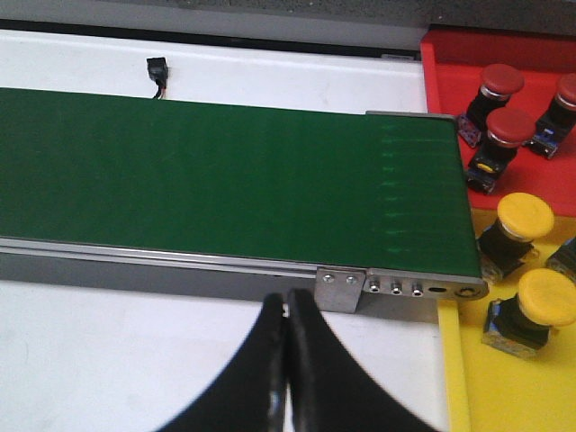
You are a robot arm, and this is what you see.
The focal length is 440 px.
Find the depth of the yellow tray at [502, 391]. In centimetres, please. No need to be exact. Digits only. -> 31
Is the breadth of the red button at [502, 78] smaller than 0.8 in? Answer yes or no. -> No.
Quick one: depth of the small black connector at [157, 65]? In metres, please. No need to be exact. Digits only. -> 0.50
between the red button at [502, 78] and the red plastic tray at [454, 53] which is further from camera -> red plastic tray
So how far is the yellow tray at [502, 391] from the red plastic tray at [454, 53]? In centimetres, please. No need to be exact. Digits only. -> 37
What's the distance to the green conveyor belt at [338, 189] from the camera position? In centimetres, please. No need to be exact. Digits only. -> 34
